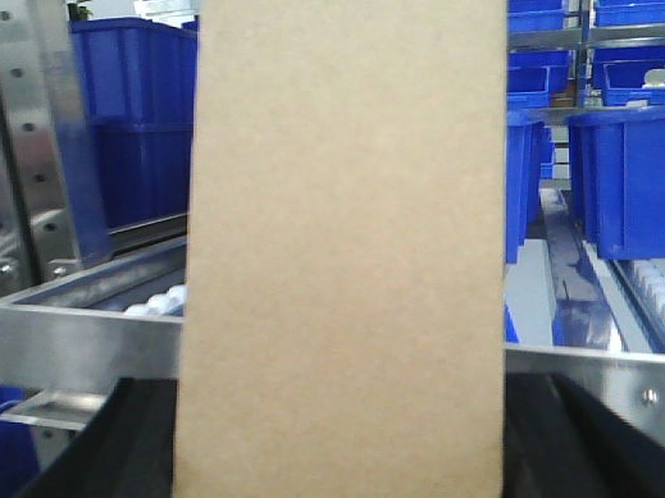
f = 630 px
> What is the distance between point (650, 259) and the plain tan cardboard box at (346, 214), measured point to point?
767 millimetres.
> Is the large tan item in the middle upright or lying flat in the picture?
It looks upright, with its plain broad face towards the camera.
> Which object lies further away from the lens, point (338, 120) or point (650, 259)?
Point (650, 259).
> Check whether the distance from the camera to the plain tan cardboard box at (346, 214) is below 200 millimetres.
Yes.
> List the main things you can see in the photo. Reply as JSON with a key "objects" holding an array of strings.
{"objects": ["plain tan box or panel", "blue bins", "metal racks", "conveyor with rollers", "dark gripper parts"]}
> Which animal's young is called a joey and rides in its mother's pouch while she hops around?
A kangaroo's young is called a joey and rides in its mother's pouch.
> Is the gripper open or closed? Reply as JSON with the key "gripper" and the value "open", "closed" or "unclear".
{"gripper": "unclear"}
